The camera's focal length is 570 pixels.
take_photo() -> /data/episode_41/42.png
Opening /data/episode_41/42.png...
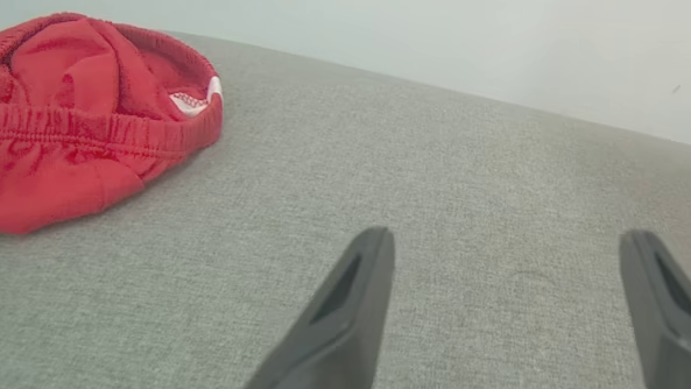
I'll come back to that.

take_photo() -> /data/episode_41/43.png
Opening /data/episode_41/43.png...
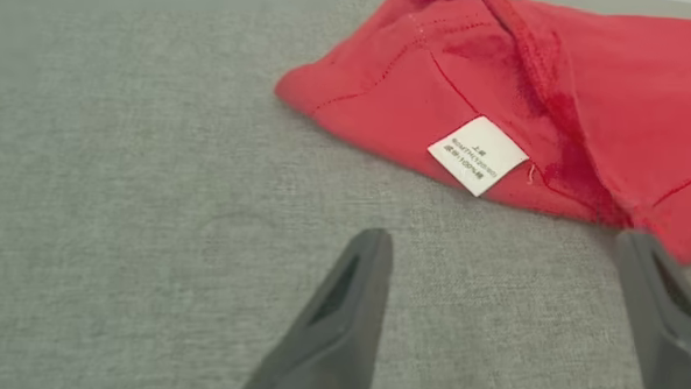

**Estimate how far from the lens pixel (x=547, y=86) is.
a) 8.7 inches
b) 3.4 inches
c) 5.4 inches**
a

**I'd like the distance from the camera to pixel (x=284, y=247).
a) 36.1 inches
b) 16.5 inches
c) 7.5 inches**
c

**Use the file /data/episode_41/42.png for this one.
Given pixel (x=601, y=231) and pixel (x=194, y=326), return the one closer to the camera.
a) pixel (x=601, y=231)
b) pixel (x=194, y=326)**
b

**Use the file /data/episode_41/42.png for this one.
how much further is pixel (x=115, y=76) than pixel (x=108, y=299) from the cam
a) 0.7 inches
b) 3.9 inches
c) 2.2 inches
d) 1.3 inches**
b

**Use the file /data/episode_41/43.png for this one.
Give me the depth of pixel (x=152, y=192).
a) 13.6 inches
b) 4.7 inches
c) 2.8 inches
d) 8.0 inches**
d

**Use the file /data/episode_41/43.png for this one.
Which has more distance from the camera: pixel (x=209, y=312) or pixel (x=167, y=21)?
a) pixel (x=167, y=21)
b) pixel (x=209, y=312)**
a

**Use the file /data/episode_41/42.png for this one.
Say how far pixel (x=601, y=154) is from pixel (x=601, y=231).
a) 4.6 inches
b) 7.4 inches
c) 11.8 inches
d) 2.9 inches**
a

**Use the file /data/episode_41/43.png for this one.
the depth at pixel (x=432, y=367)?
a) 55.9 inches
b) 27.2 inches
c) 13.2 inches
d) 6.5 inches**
d

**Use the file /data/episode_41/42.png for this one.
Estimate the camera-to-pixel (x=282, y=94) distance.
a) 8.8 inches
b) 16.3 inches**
b

